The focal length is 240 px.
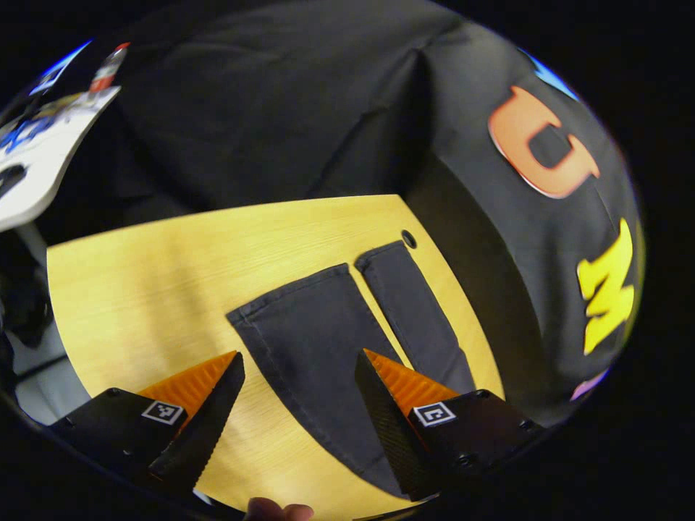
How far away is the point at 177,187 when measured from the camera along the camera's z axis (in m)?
0.64

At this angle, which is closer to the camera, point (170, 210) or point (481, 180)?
point (481, 180)

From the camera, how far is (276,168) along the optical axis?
27.78 inches

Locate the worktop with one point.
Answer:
(156, 282)

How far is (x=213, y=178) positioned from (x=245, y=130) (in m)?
0.23

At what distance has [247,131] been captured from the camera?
554mm

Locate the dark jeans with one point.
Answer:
(316, 340)

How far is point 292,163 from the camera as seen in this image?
0.70m

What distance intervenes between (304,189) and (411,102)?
1.721 feet

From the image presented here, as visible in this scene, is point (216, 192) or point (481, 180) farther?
point (216, 192)

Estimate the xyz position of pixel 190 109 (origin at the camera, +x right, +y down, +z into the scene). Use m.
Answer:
(-0.415, -0.506, 0.411)

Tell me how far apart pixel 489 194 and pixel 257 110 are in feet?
2.27

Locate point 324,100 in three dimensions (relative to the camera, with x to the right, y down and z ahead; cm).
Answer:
(-3.9, -53.7, 53.3)

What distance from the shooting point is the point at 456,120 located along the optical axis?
1.572 feet

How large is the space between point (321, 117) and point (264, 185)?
34.4cm

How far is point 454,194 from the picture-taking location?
583 mm

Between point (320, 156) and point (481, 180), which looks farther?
point (320, 156)

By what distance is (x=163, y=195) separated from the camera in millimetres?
651

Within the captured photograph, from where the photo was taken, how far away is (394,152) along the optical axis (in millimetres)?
638
